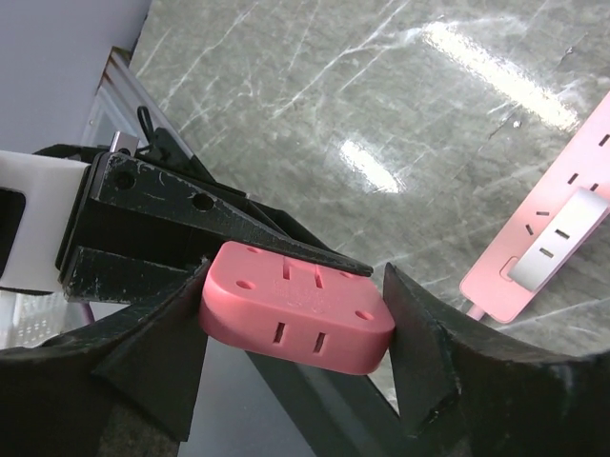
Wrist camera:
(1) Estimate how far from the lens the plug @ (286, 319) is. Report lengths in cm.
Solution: Maybe 11.0 centimetres.
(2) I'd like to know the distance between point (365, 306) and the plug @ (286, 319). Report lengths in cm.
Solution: Just about 3.3 centimetres.
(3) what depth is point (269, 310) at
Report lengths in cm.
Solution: Roughly 10.9 centimetres.
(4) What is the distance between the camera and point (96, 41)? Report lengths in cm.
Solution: The depth is 59.0 centimetres.
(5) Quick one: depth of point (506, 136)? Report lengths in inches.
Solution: Roughly 11.3 inches.
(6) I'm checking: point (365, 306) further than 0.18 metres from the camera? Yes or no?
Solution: No.
